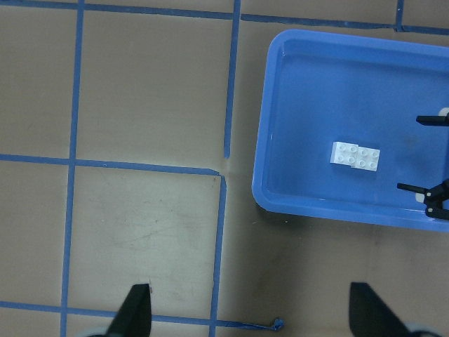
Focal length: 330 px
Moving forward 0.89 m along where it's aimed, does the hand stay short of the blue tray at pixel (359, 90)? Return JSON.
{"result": false}
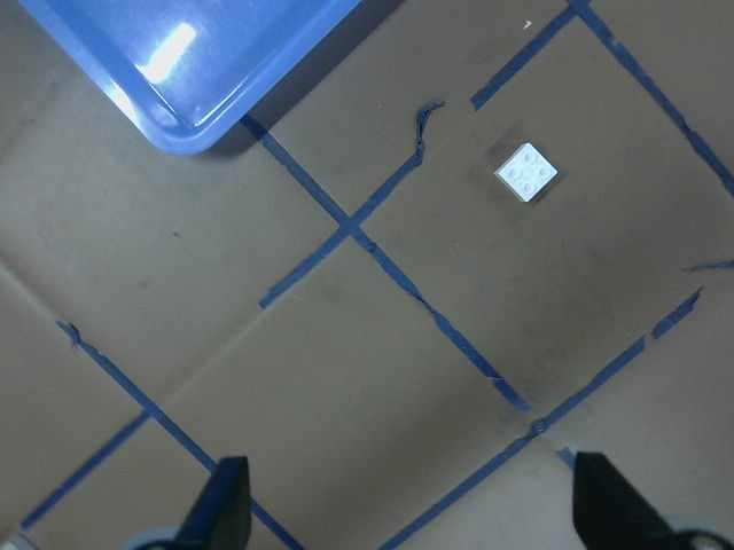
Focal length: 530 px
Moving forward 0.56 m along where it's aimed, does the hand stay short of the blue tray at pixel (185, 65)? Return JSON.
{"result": false}
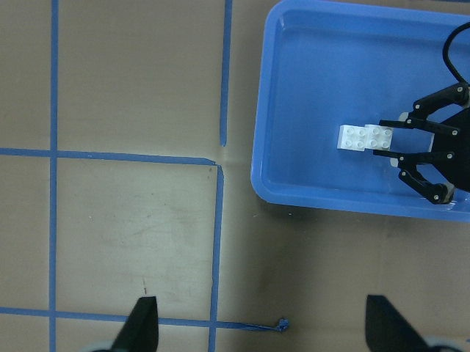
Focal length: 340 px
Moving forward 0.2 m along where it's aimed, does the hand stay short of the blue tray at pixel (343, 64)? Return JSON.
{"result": true}
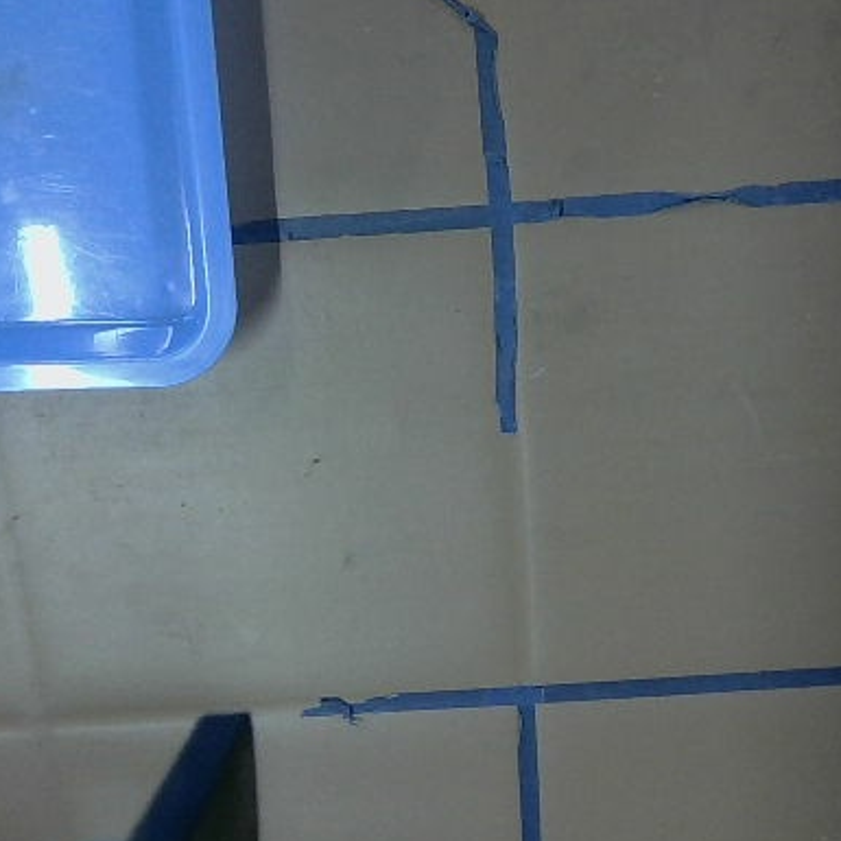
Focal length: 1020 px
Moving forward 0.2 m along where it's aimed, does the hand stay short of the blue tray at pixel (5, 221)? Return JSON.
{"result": true}
